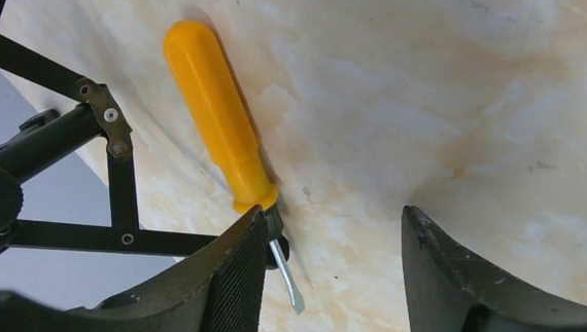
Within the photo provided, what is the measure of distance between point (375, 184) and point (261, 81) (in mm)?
53

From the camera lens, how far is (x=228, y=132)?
6.38 inches

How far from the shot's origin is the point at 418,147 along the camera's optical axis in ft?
0.426

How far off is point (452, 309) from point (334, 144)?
0.082m

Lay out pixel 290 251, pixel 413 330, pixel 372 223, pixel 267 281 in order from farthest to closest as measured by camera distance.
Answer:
pixel 267 281 > pixel 290 251 > pixel 372 223 > pixel 413 330

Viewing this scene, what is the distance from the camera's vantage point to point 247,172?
0.171 m

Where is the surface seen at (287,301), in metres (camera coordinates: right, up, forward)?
(-0.003, -0.074, 0.244)

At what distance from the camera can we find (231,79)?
6.25 inches

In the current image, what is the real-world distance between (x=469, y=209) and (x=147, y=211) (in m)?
0.206

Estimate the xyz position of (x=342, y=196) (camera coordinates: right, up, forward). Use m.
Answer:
(0.018, -0.011, 0.164)

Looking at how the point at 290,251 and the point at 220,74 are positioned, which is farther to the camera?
the point at 290,251

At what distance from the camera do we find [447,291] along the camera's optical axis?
82 millimetres

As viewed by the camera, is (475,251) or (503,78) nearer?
(503,78)

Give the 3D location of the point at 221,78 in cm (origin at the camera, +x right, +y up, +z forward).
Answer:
(-2.4, 3.0, 15.5)

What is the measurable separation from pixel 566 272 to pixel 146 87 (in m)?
0.175

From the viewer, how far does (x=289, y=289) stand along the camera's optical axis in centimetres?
21.6

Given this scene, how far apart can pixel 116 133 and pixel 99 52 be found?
40 millimetres

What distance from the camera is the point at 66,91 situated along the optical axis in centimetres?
17.6

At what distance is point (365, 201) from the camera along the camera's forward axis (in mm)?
158

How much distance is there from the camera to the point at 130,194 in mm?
188

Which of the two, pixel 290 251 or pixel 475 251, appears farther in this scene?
pixel 290 251

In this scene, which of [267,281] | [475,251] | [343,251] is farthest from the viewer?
[267,281]

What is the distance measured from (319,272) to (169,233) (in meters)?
0.069
